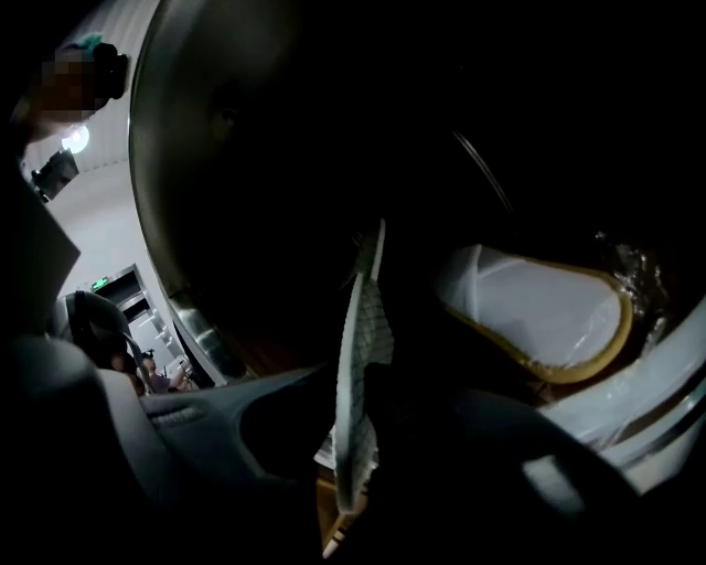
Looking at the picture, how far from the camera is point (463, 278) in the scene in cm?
15.6

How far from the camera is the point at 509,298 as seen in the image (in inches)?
4.12

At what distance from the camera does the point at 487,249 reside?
0.483 feet

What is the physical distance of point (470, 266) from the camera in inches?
5.97

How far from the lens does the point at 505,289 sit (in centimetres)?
11.1

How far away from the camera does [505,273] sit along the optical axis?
0.388ft

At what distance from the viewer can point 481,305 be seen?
0.128 metres
